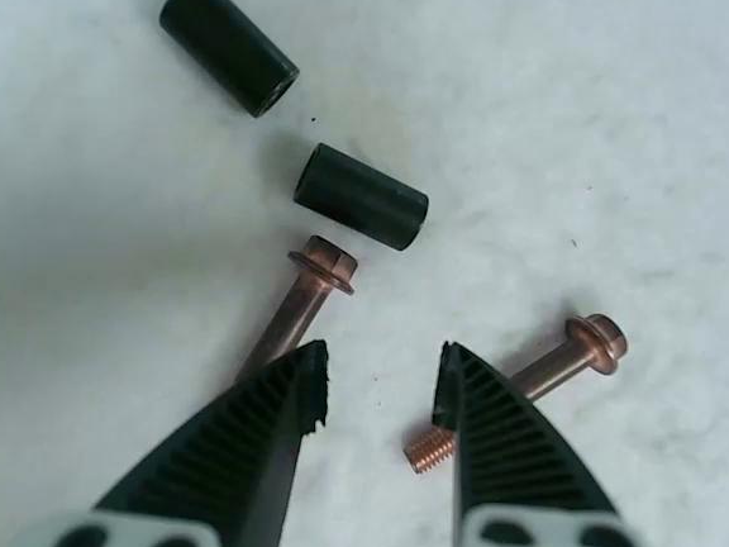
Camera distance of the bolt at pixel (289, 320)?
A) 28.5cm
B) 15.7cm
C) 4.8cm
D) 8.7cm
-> B) 15.7cm
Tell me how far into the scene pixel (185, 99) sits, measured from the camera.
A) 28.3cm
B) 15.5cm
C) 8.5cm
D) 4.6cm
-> B) 15.5cm
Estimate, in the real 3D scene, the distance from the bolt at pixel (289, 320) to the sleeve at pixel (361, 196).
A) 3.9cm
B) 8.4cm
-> A) 3.9cm
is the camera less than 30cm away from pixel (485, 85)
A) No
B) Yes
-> B) Yes
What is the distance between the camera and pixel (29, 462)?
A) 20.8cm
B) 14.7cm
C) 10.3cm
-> B) 14.7cm
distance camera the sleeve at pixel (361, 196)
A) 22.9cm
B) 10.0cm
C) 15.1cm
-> C) 15.1cm
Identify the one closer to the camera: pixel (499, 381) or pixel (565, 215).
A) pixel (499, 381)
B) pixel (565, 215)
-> A) pixel (499, 381)
